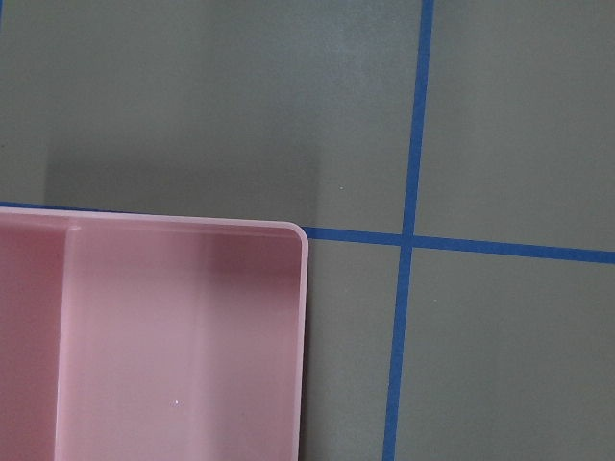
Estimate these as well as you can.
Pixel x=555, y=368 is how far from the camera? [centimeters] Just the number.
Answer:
37.3
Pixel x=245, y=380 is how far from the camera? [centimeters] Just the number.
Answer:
39.2
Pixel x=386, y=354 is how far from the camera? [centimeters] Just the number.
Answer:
38.5
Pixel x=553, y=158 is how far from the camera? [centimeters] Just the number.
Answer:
37.6
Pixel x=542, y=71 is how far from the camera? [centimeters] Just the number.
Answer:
37.8
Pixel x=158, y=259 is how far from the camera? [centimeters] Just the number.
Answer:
40.1
